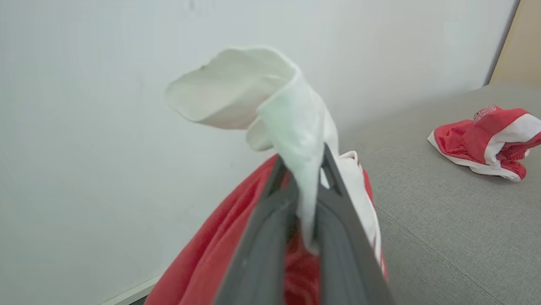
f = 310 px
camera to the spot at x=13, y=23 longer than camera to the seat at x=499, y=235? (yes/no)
No

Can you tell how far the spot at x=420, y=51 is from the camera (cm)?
89.4 cm

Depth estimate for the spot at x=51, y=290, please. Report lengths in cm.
53.4 cm

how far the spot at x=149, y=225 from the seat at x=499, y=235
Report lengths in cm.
59.8 cm

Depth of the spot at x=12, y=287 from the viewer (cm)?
48.9 cm

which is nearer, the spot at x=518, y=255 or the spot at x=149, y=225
The spot at x=518, y=255

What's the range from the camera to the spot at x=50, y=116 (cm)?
42.0 cm

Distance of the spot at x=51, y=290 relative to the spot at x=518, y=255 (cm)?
73.4 cm

